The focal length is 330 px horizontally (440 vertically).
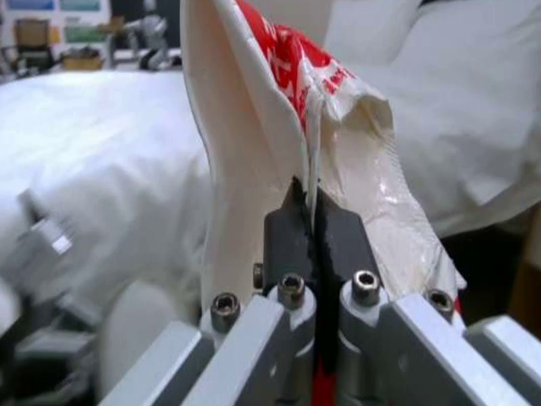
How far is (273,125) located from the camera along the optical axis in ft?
0.43

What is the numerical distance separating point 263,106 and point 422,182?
2.282 feet

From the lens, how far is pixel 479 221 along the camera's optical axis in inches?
30.45

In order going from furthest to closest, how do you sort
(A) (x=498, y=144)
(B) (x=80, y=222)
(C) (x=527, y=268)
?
(C) (x=527, y=268) → (A) (x=498, y=144) → (B) (x=80, y=222)

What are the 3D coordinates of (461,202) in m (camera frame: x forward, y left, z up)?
(0.758, -0.448, 0.001)

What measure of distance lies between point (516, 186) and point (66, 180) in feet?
2.96

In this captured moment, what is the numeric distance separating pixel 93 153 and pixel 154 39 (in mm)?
4716

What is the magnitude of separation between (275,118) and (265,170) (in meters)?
0.02

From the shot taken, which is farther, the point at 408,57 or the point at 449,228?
the point at 408,57

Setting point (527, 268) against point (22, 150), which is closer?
point (22, 150)

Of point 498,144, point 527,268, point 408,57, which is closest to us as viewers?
point 498,144

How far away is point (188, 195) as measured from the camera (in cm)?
57.0

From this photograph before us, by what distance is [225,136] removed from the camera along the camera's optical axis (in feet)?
0.49

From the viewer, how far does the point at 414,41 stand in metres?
1.38

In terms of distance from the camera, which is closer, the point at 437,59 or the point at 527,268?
the point at 527,268

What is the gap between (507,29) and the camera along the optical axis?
102.8 cm

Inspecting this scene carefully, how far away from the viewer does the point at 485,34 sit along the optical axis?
108.7 cm

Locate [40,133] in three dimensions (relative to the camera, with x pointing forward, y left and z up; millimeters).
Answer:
(699, 482, 109)

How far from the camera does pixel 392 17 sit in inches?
60.01

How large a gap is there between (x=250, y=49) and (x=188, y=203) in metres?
0.46

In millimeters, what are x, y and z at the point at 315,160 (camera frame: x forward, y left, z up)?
(125, -17, 12)

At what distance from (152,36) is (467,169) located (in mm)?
4851

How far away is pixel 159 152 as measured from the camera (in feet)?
1.92
